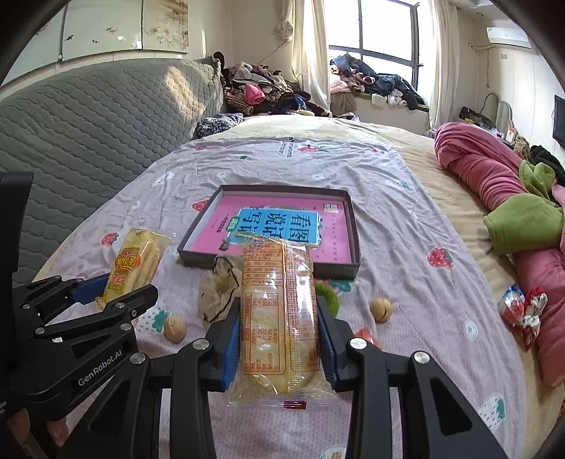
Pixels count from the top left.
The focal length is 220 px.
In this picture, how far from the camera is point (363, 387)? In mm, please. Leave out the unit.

52

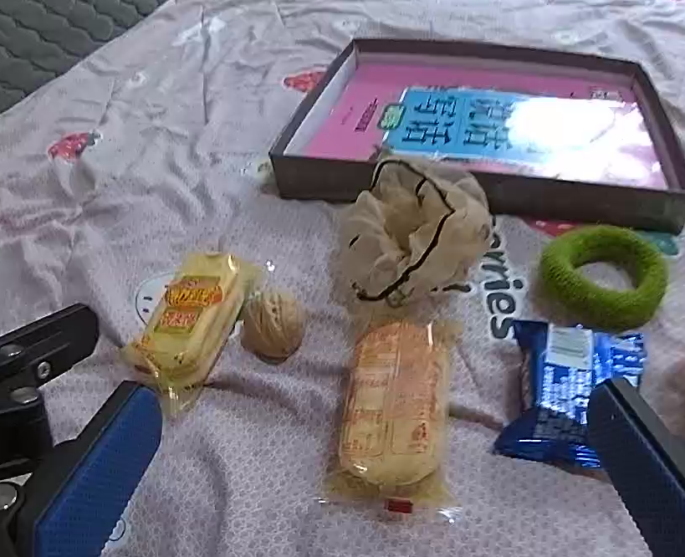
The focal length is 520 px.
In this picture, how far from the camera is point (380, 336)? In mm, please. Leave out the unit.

238

